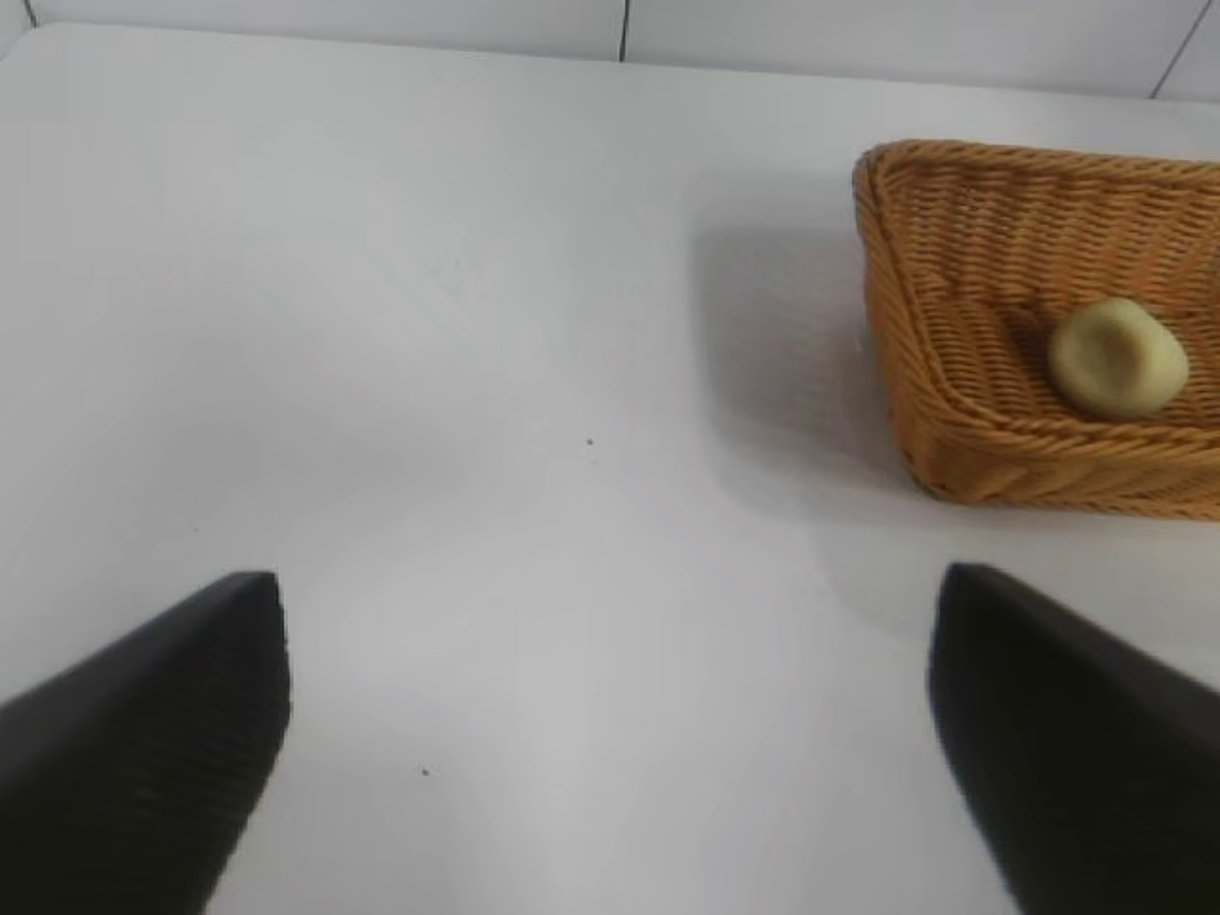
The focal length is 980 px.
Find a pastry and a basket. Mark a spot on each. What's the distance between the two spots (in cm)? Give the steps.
Pastry: at (1116, 357), depth ≈ 47.5 cm
Basket: at (896, 363), depth ≈ 42.8 cm
Offset across the image ≈ 11.7 cm
Depth offset = 47.5 − 42.8 = 4.7 cm
Straight-line distance = √(offset across the image² + depth offset²) = √(11.7² + 4.7²) = 12.6 cm
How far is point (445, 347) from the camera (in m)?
0.497
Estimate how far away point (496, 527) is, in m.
0.432
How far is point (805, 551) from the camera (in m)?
0.439
